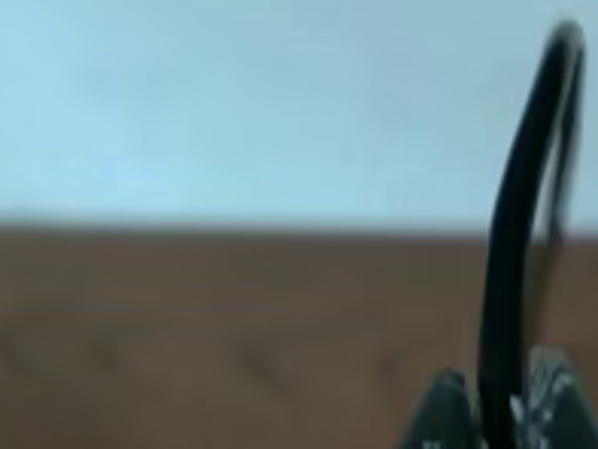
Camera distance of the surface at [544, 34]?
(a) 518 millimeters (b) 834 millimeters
(a)
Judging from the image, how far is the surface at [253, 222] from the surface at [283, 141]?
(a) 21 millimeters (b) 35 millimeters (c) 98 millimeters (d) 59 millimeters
(c)
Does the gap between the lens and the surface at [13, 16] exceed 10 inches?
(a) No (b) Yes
(b)
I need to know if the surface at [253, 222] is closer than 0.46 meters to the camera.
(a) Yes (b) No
(b)
